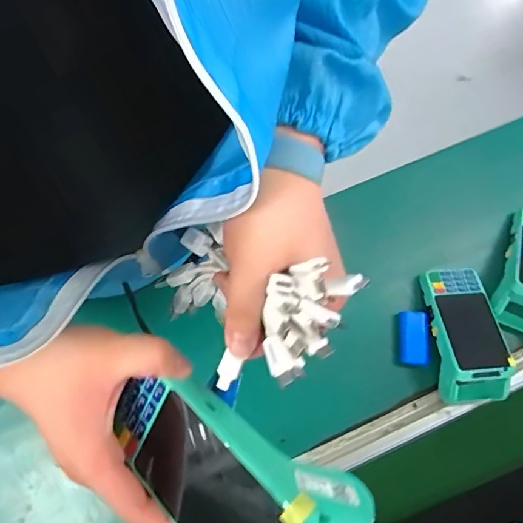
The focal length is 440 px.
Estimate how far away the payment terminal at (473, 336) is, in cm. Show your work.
Opposite edges: (458, 268), (480, 401)
True size ≈ 17.3 cm
Apparent size = √((480 - 458)² + (401 - 268)²) = 135 px
Distance = focal length · true size / apparent size = 440 · 17.3 / 135 = 56.4 cm
